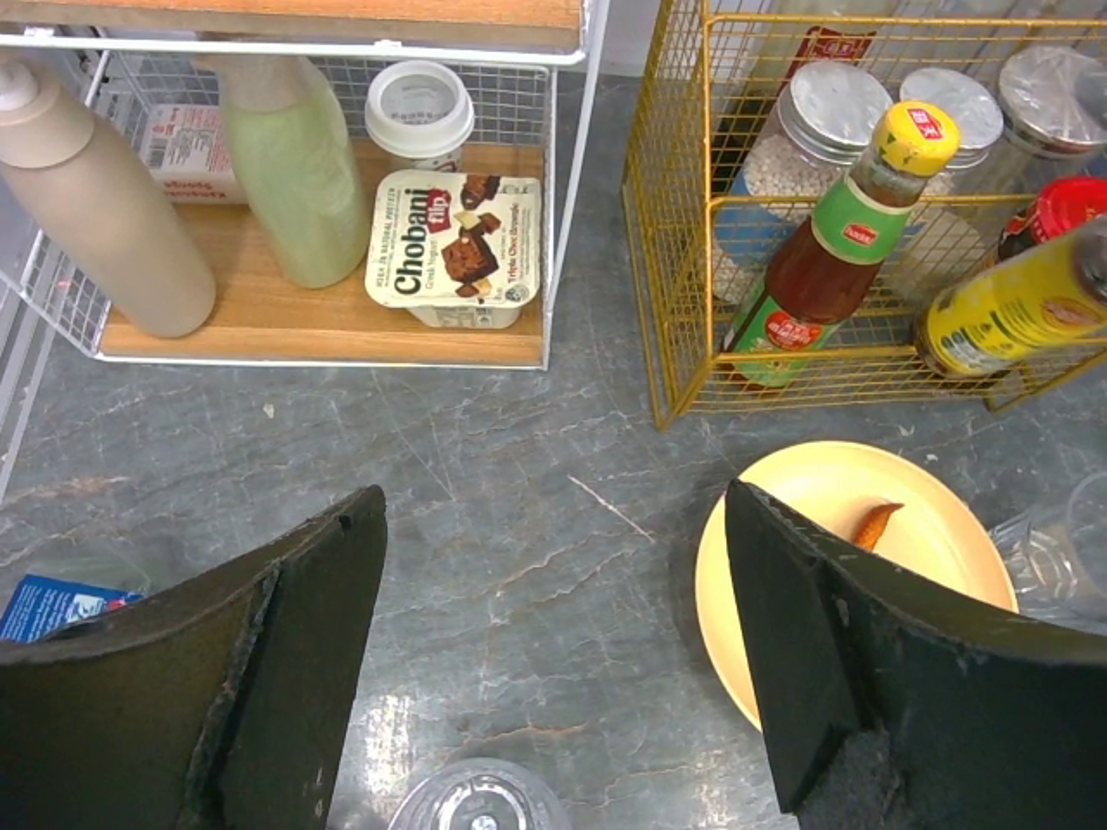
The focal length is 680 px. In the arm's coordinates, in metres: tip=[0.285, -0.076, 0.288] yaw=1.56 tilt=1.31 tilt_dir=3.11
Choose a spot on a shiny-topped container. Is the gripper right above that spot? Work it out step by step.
Shiny-topped container: at (478, 794)
Going straight down, the gripper lands at: (518, 649)
Error right in the picture ≈ -0.020 m
Error up in the picture ≈ -0.076 m
Picture right, in the arm's axes = (cos(yaw), sin(yaw)) = (cos(1.56), sin(1.56)) = (0.011, 1.000)
Picture up, in the arm's axes = (-sin(yaw), cos(yaw)) = (-1.000, 0.011)
Move = error right × picture right + error up × picture up = -0.020 × (0.011, 1.000) + (-0.076) × (-1.000, 0.011) = (0.076, -0.021) m
Target = tip + move = (0.285, -0.076) + (0.076, -0.021) = (0.361, -0.097) m
Distance to move = √(0.076² + (-0.021)²) = 0.079 m
Lined up (within 0.02 m)? 0.079 ≥ 0.02, so no
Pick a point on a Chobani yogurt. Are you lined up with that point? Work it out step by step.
Chobani yogurt: at (455, 234)
Going straight down, the gripper lands at: (518, 649)
Error right in the picture ≈ -0.048 m
Error up in the picture ≈ 0.250 m
Picture right, in the arm's axes = (cos(yaw), sin(yaw)) = (cos(1.56), sin(1.56)) = (0.011, 1.000)
Picture up, in the arm's axes = (-sin(yaw), cos(yaw)) = (-1.000, 0.011)
Move = error right × picture right + error up × picture up = -0.048 × (0.011, 1.000) + 0.250 × (-1.000, 0.011) = (-0.251, -0.045) m
Target = tip + move = (0.285, -0.076) + (-0.251, -0.045) = (0.034, -0.121) m
Distance to move = √((-0.251)² + (-0.045)²) = 0.255 m
Lined up (within 0.02 m)? 0.255 ≥ 0.02, so no
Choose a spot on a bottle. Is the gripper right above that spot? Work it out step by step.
Bottle: at (71, 168)
Going straight down, the gripper lands at: (518, 649)
Error right in the picture ≈ -0.226 m
Error up in the picture ≈ 0.204 m
Picture right, in the arm's axes = (cos(yaw), sin(yaw)) = (cos(1.56), sin(1.56)) = (0.011, 1.000)
Picture up, in the arm's axes = (-sin(yaw), cos(yaw)) = (-1.000, 0.011)
Move = error right × picture right + error up × picture up = -0.226 × (0.011, 1.000) + 0.204 × (-1.000, 0.011) = (-0.206, -0.224) m
Target = tip + move = (0.285, -0.076) + (-0.206, -0.224) = (0.079, -0.300) m
Distance to move = √((-0.206)² + (-0.224)²) = 0.304 m
Lined up (within 0.02 m)? 0.304 ≥ 0.02, so no
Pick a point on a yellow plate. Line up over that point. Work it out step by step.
Yellow plate: at (832, 479)
Going straight down, the gripper lands at: (518, 649)
Error right in the picture ≈ 0.204 m
Error up in the picture ≈ 0.104 m
Picture right, in the arm's axes = (cos(yaw), sin(yaw)) = (cos(1.56), sin(1.56)) = (0.011, 1.000)
Picture up, in the arm's axes = (-sin(yaw), cos(yaw)) = (-1.000, 0.011)
Move = error right × picture right + error up × picture up = 0.204 × (0.011, 1.000) + 0.104 × (-1.000, 0.011) = (-0.102, 0.205) m
Target = tip + move = (0.285, -0.076) + (-0.102, 0.205) = (0.183, 0.129) m
Distance to move = √((-0.102)² + 0.205²) = 0.229 m
Lined up to begin with (within 0.02 m)? 0.229 ≥ 0.02, so no
